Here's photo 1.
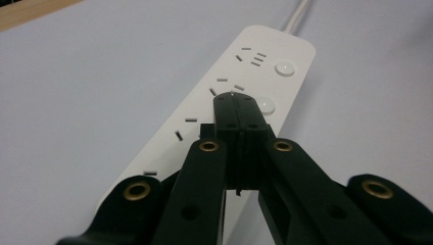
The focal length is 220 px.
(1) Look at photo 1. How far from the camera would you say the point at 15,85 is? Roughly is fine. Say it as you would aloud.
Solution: two hundred four millimetres
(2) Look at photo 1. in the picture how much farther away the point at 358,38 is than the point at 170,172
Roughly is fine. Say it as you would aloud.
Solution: one hundred twenty-four millimetres
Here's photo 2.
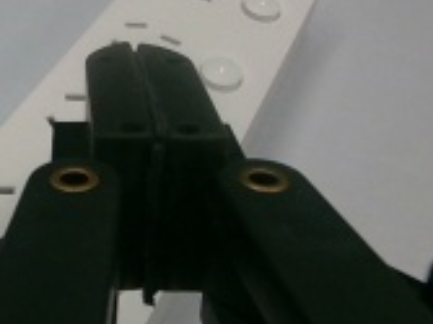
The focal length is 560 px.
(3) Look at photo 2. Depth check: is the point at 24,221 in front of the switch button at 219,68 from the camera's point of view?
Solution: yes
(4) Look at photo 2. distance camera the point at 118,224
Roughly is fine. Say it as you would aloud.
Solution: seventy millimetres
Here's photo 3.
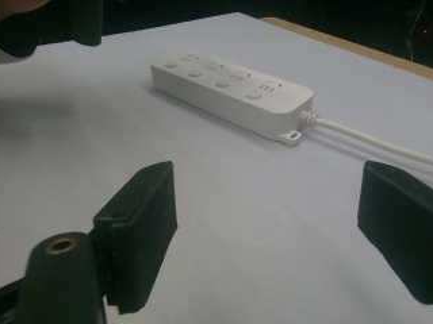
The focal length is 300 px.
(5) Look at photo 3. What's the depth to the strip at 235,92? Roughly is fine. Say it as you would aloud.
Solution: two hundred ninety-eight millimetres
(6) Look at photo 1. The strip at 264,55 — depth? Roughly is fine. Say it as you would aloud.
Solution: one hundred eighty-five millimetres
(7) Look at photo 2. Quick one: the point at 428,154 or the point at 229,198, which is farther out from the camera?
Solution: the point at 428,154
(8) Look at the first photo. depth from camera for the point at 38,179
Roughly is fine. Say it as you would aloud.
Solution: one hundred fifty-four millimetres
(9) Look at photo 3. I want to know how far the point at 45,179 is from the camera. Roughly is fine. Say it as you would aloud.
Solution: two hundred forty-eight millimetres
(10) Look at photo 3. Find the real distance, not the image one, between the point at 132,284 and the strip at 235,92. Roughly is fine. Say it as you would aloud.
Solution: two hundred fifty-one millimetres
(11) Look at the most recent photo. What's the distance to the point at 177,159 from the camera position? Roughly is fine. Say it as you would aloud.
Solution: two hundred sixty-four millimetres
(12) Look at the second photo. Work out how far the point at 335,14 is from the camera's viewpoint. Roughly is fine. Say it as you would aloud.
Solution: two hundred eighty-two millimetres
